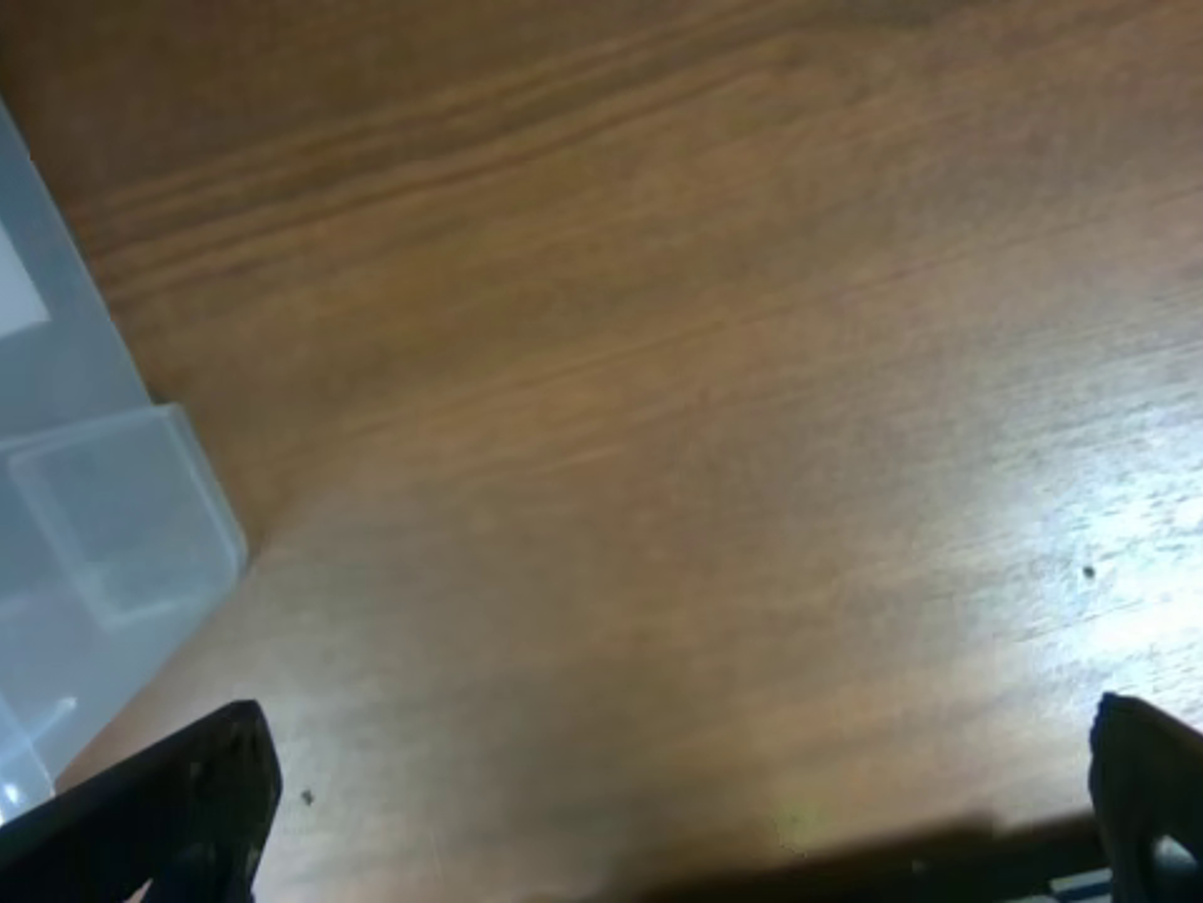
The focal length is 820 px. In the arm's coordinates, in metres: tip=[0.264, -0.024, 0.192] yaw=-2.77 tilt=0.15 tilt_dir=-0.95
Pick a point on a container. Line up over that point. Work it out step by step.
Container: at (56, 540)
Where the gripper would land: (690, 390)
Gap right in the image ≈ -0.244 m
Gap up in the image ≈ -0.059 m
Image right, in the arm's axes = (cos(yaw), sin(yaw)) = (cos(-2.77), sin(-2.77)) = (-0.932, -0.363)
Image up, in the arm's axes = (-sin(yaw), cos(yaw)) = (0.363, -0.932)
Move = gap right * image right + gap up * image up = -0.244 * (-0.932, -0.363) + (-0.059) * (0.363, -0.932) = (0.206, 0.144) m
Target = tip + move = (0.264, -0.024) + (0.206, 0.144) = (0.470, 0.120) m
Distance to move = sqrt(0.206^2 + 0.144^2) = 0.251 m
Lined up before the move (within 0.02 m)? 0.251 >= 0.02, so no
